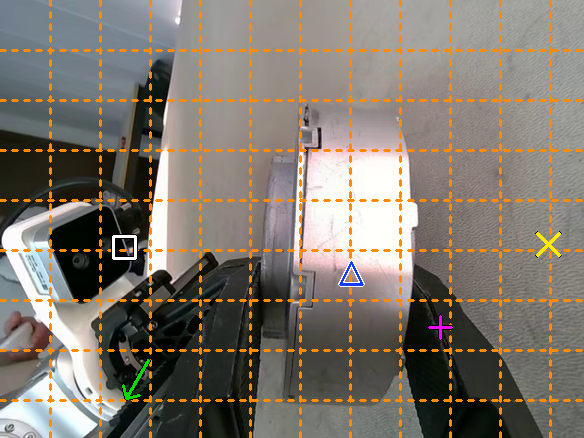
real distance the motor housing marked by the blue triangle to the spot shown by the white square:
0.147 m
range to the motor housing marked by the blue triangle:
0.076 m
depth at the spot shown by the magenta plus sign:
0.069 m
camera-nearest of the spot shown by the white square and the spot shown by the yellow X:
The spot shown by the yellow X
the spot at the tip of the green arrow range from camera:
0.173 m
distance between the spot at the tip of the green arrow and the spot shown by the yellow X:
0.185 m
